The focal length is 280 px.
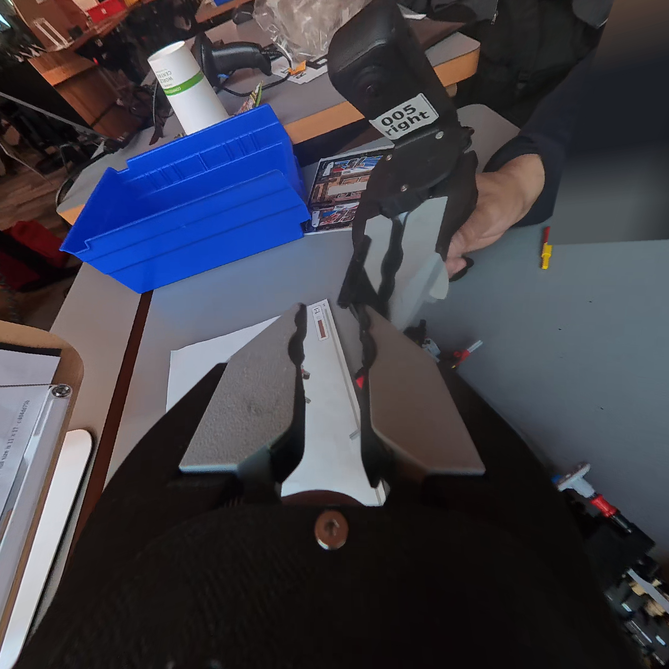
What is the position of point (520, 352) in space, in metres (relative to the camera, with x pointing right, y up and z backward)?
(0.157, -0.015, -0.237)

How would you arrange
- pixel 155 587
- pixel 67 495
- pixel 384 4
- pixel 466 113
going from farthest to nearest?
pixel 466 113, pixel 67 495, pixel 384 4, pixel 155 587

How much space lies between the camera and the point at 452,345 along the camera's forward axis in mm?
256

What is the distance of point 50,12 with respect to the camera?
2.29 metres

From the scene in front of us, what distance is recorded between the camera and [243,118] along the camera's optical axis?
0.43 m

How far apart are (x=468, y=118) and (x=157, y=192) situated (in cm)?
52.9

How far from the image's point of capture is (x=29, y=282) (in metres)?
1.84

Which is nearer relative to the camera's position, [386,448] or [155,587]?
[155,587]

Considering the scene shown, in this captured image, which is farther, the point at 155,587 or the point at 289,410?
the point at 289,410

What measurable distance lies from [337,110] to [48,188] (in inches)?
162.02

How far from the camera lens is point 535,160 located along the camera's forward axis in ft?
0.77

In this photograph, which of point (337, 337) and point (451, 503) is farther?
point (337, 337)

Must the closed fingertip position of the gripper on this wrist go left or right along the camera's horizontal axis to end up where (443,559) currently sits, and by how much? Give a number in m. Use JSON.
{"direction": "right", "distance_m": 0.018}

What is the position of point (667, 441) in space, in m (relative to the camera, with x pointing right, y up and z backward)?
(0.218, -0.070, -0.184)

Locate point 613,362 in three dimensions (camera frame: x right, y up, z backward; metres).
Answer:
(0.215, -0.022, -0.216)

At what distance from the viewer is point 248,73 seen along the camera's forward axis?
653 mm

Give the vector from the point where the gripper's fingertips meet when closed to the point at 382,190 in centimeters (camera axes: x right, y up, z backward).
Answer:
(3.7, 9.5, -6.2)

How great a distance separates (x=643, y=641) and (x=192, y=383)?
351 millimetres

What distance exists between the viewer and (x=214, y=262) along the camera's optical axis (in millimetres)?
398

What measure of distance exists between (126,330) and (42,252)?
2250 mm

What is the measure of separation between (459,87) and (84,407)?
1.10 m

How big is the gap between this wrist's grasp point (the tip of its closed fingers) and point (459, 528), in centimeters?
11.6

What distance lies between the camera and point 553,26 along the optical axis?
28.10 inches

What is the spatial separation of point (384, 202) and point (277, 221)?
191mm

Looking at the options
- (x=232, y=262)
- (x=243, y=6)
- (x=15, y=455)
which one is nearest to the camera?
(x=15, y=455)

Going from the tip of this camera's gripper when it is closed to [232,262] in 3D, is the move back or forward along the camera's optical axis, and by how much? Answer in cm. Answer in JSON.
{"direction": "forward", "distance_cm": 25.4}

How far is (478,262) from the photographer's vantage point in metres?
0.30
